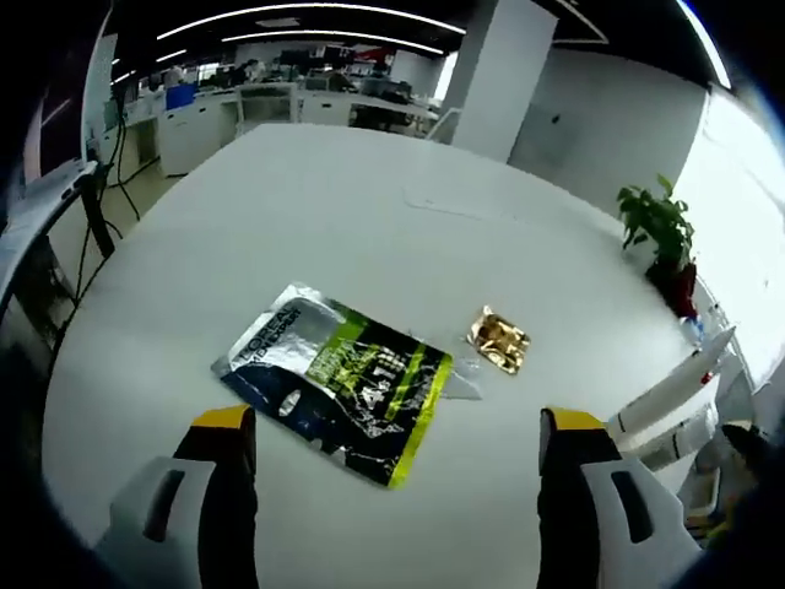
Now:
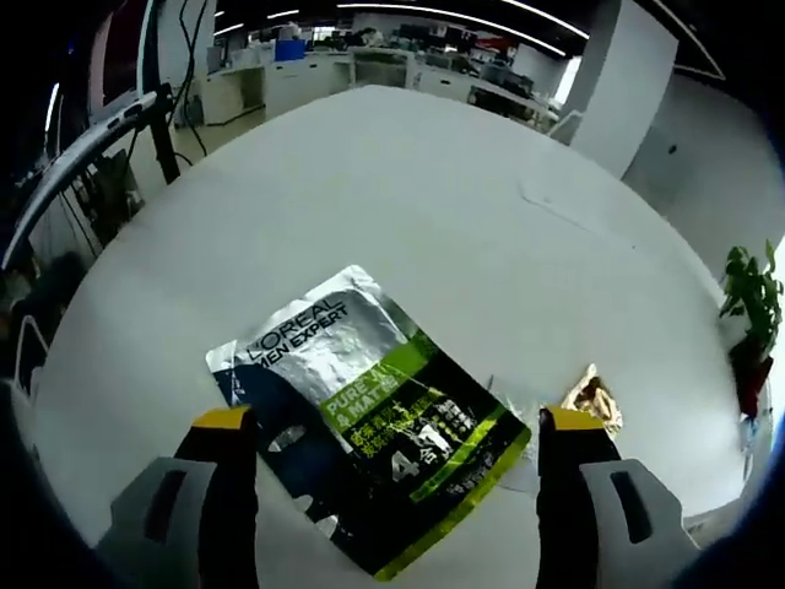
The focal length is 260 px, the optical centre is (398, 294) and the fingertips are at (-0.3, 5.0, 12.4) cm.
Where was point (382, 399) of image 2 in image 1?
[342, 358]
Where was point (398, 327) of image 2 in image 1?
[337, 313]
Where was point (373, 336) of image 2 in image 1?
[322, 323]
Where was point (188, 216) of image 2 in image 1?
[145, 273]
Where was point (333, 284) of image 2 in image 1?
[285, 296]
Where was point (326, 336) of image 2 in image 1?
[292, 330]
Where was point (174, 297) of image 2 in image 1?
[161, 336]
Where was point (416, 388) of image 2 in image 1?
[361, 347]
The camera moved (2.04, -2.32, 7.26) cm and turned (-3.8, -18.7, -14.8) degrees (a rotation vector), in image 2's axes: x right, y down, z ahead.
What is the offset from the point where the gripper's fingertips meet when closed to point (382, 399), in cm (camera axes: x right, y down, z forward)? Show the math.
In image 1: (342, 358)
Lens distortion: small
With the camera's turn undone = (342, 358) rotated by (3.8, 18.7, 14.8) degrees = (415, 334)
Parallax in y = 334 - 399 = -65 px
Pixels from centre = 334 - 294 = 40 px
Depth = (focal length * move down - pixels from centre * move ahead) / parallax = (260 * (-2.32) - 40 * 7.26) / (-65) = (-603.2 - 290.4) / (-65) = -893.6 / (-65) = 13.7 cm
Right of the camera ~ -0.9 cm
Down from the camera ~ 5.9 cm
From the fingertips = (right, down, depth) - fingertips = (-0.9, 5.9, 13.7) - (-0.3, 5.0, 12.4) = (-0.6, 0.9, 1.3) cm
Between the fingers? maybe
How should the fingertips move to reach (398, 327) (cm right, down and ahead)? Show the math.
In image 1: (337, 313)
Lens distortion: small
With the camera's turn undone = (337, 313) rotated by (3.8, 18.7, 14.8) degrees = (422, 291)
Parallax in y = 291 - 327 = -36 px
Pixels from centre = 291 - 294 = -3 px
Depth = (focal length * move down - pixels from centre * move ahead) / parallax = (260 * (-2.32) - (-3) * 7.26) / (-36) = (-603.2 - (-21.78)) / (-36) = -581.42 / (-36) = 16.2 cm
Right of the camera = (x - centre x) * depth / focal length = (398 - 398) * 16.2 / 260 = 0.0 cm
Down from the camera = (y - centre y) * depth / focal length = (327 - 294) * 16.2 / 260 = 2.1 cm
From the fingertips = (right, down, depth) - fingertips = (0.0, 2.1, 16.2) - (-0.3, 5.0, 12.4) = (0.3, -2.9, 3.8) cm
Between the fingers? no
